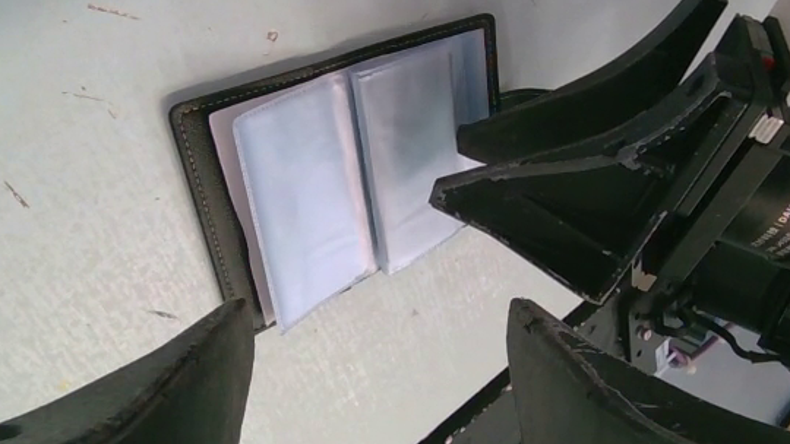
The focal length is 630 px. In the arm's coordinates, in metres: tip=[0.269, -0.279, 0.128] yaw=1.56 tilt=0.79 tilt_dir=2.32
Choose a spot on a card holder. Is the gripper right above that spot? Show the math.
Card holder: at (228, 157)
Spot straight below the gripper: (196, 193)
Offset right in the picture ≈ 0.014 m
Offset up in the picture ≈ 0.012 m
Picture right, in the arm's axes = (cos(yaw), sin(yaw)) = (cos(1.56), sin(1.56)) = (0.011, 1.000)
Picture up, in the arm's axes = (-sin(yaw), cos(yaw)) = (-1.000, 0.011)
Move = offset right * picture right + offset up * picture up = 0.014 * (0.011, 1.000) + 0.012 * (-1.000, 0.011) = (-0.012, 0.014) m
New position = tip + move = (0.269, -0.279) + (-0.012, 0.014) = (0.257, -0.265) m
Length of the move = sqrt((-0.012)^2 + 0.014^2) = 0.018 m
Lined up (within 0.02 m)? 0.018 < 0.02, so yes
